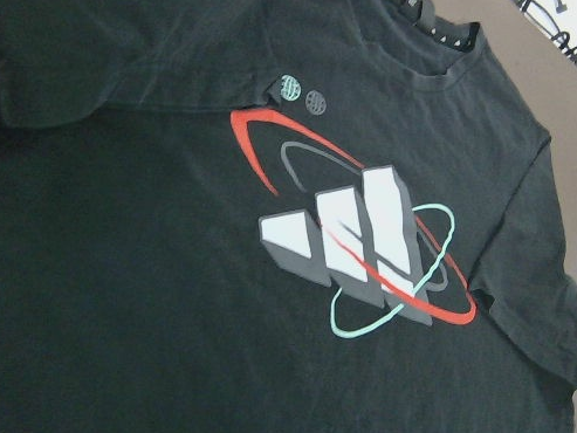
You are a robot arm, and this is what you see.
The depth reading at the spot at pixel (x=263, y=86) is 34.8 centimeters.
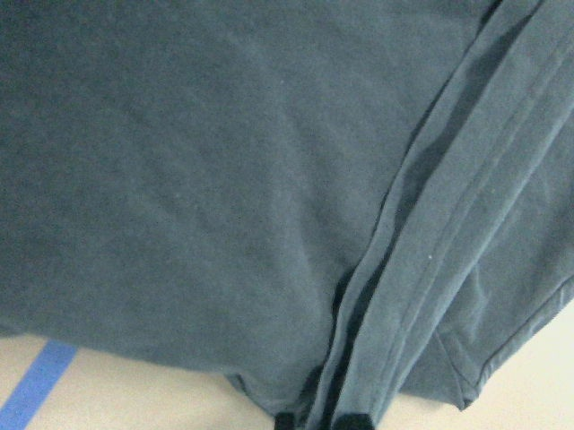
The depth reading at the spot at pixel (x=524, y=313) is 20.3 centimeters.
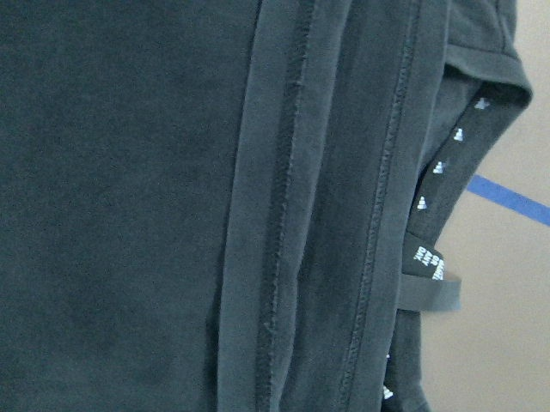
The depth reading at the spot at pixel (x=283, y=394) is 17.8 centimeters.
